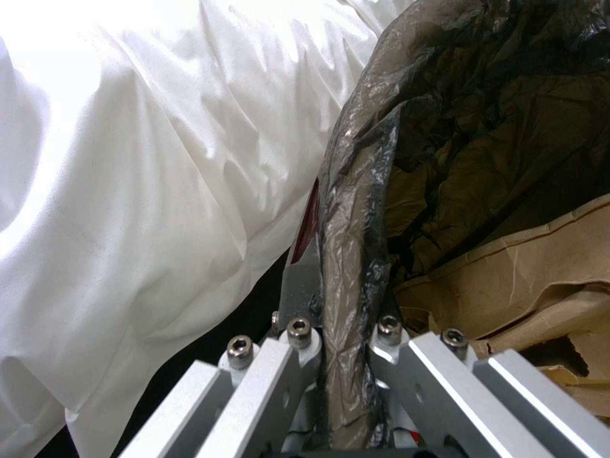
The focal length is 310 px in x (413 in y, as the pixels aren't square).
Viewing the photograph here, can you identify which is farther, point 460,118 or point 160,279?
point 160,279

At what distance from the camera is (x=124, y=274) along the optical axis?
0.587 feet

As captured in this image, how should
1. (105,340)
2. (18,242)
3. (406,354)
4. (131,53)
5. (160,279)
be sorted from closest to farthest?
(406,354) < (18,242) < (105,340) < (160,279) < (131,53)

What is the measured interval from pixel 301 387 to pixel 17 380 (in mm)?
161

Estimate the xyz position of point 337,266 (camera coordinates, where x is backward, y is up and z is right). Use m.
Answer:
(-0.107, -0.009, 0.011)

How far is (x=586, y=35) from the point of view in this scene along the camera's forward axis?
0.146 meters

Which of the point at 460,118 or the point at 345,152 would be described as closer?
the point at 345,152

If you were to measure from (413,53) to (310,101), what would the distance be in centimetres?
29.5

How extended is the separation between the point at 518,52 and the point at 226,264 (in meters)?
0.252

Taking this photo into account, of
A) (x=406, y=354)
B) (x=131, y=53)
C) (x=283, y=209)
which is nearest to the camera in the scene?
(x=406, y=354)

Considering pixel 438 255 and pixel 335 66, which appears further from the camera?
pixel 335 66

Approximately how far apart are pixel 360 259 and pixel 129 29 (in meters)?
0.263

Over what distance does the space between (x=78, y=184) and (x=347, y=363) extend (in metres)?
0.156

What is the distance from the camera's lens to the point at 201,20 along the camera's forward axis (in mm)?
307

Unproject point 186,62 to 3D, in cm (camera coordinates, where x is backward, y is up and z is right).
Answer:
(-28.5, 11.7, -10.8)

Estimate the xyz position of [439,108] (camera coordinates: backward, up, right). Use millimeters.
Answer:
(-155, 47, 68)

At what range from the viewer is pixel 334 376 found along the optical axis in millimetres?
98

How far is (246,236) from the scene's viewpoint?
1.158 ft

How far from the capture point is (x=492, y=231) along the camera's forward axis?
0.727 feet

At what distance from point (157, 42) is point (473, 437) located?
307mm

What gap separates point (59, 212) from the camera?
6.09 inches

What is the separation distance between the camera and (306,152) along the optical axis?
1.360 feet

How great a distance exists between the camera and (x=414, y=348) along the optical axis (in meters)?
0.086
